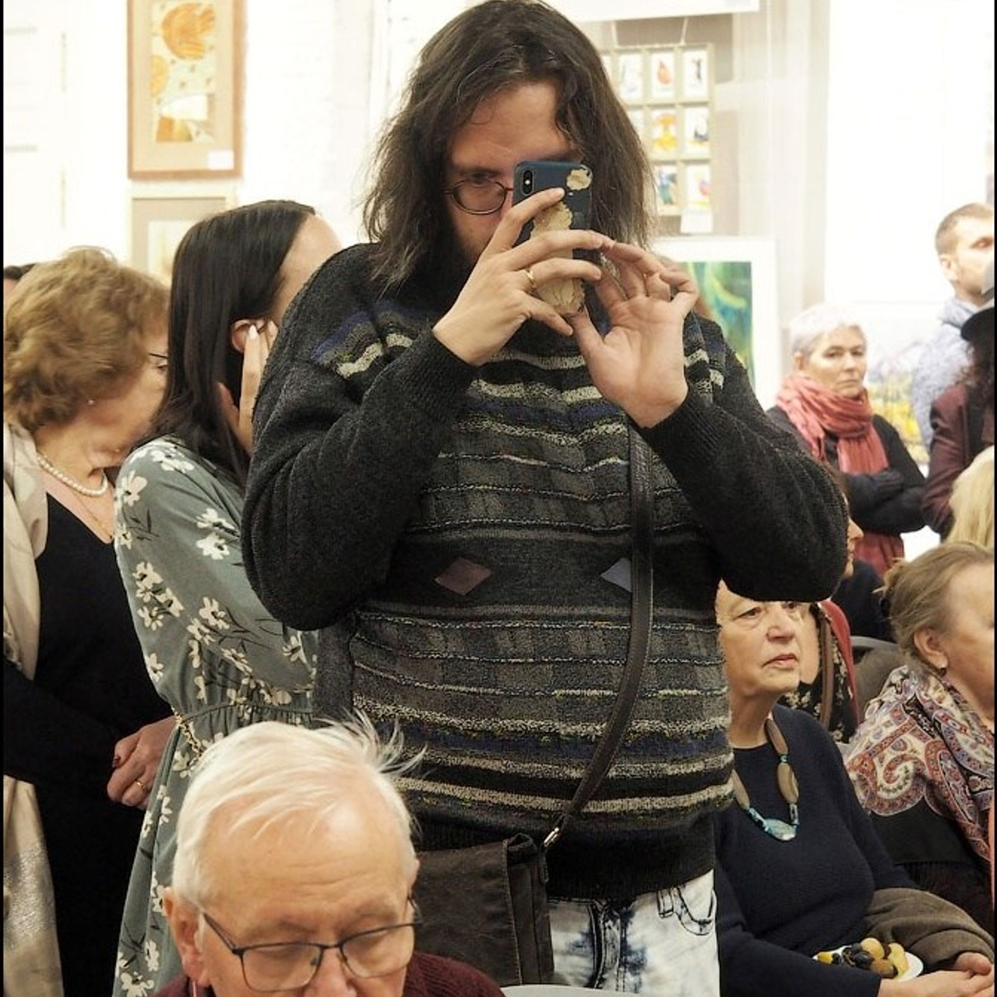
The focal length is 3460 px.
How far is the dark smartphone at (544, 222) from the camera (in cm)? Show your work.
Edge pixels: (566, 161), (562, 315)
Real size across the line of sight ≈ 14.7 cm
Apparent size = sqrt((566 - 562)^2 + (315 - 161)^2) = 154 px
Distance = focal length * real size / apparent size = 3460 * 14.7 / 154 = 330.3 cm
